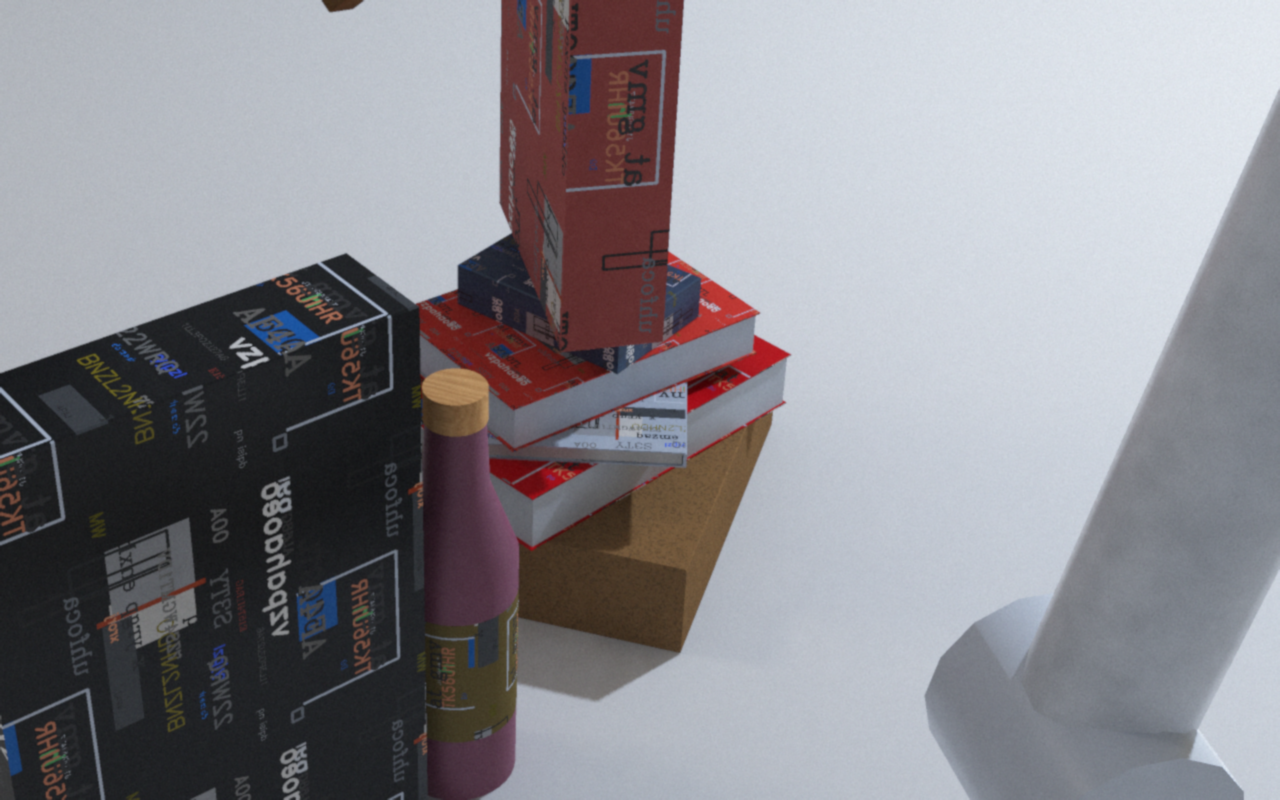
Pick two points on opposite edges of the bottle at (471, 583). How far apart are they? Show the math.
Real size ≈ 4.7 cm
Opposite edges: (424, 585), (518, 583)
Size in pixels = √((518 - 424)² + (585 - 583)²) = 94 px
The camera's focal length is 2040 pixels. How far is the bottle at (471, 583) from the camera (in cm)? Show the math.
Distance from the camera = focal length · real size / size in pixels = 2040 · 4.7 / 94 = 102.0 cm
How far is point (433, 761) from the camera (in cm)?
101.2
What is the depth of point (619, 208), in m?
1.037
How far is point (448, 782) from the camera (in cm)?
101.8
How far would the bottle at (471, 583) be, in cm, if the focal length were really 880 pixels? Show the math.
Distance from the camera = focal length · real size / size in pixels = 880 · 4.7 / 94 = 44.0 cm
